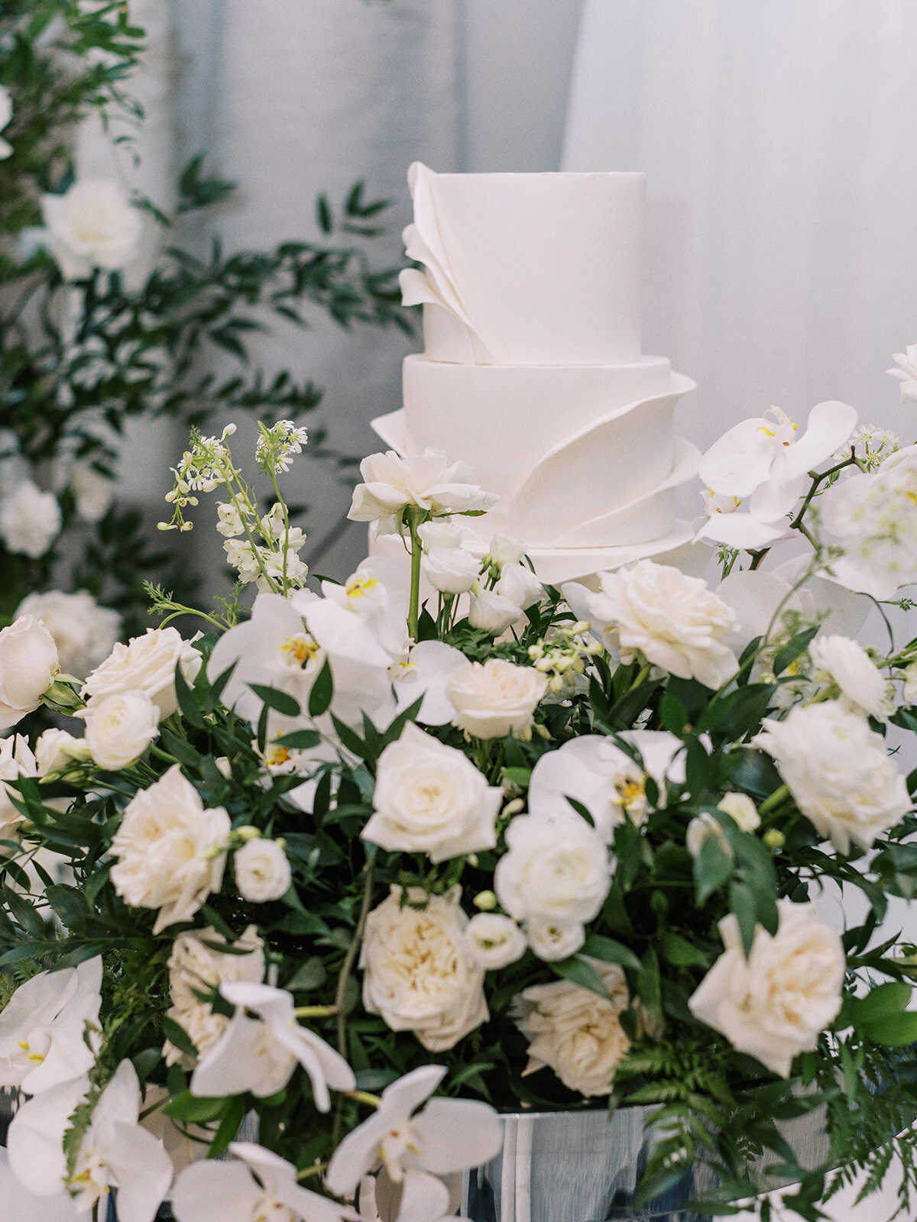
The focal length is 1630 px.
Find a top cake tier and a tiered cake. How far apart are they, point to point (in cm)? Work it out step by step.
Top cake tier: pixel (526, 266), depth ≈ 121.4 cm
Tiered cake: pixel (542, 364), depth ≈ 123.3 cm
Difference in the image plane ≈ 7.1 cm
Depth difference = 123.3 - 121.4 = 1.9 cm
Total distance = √(difference in the image plane² + depth difference²) = √(7.1² + 1.9²) = 7.3 cm
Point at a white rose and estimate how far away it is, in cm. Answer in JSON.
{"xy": [774, 987], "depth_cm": 76.8}
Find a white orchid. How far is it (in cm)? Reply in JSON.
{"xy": [417, 1144], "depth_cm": 78.1}
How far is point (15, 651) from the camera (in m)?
0.940
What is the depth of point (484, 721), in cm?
86.3
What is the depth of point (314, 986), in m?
0.813
